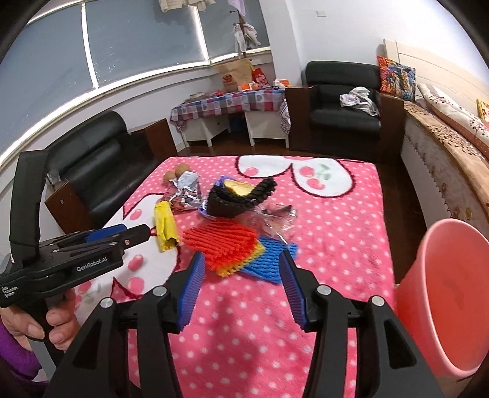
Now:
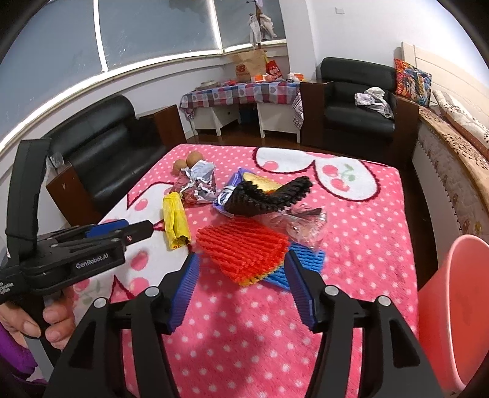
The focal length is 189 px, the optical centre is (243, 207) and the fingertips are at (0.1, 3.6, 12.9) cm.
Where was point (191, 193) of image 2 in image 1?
[178, 201]
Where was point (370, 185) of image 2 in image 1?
[345, 182]
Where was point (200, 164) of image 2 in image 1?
[186, 175]
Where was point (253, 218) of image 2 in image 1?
[233, 219]
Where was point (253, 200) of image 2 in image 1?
[223, 201]
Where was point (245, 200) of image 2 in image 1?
[217, 201]
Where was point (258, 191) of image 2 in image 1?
[228, 193]
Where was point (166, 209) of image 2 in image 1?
[157, 216]
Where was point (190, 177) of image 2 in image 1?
[178, 187]
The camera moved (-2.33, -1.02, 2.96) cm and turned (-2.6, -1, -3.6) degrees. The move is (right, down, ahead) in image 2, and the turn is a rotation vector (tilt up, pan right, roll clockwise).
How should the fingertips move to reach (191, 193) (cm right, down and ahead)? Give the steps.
Same point in image 1: (178, 201)
Lens distortion: small
With the camera's turn undone = (178, 201) rotated by (2.6, 1, 3.6) degrees = (182, 189)
Disparity in x = 182 - 191 = -9 px, too small to triangulate
Estimated depth ≈ 27.9 cm
Right of the camera ≈ -7.9 cm
Down from the camera ≈ -2.1 cm
From the fingertips = (right, down, depth) - fingertips = (-7.9, -2.1, 27.9) - (0.1, 3.6, 12.9) = (-8.0, -5.7, 15.0) cm
Would closing now pinch that exact spot? no
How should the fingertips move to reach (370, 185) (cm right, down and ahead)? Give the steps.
Same point in image 1: (345, 182)
Lens distortion: too large to triangulate
Estimated depth ≈ 26.3 cm
Right of the camera ≈ 21.3 cm
Down from the camera ≈ -3.7 cm
From the fingertips = (right, down, depth) - fingertips = (21.3, -3.7, 26.3) - (0.1, 3.6, 12.9) = (21.2, -7.3, 13.4) cm
Would closing now pinch that exact spot? no
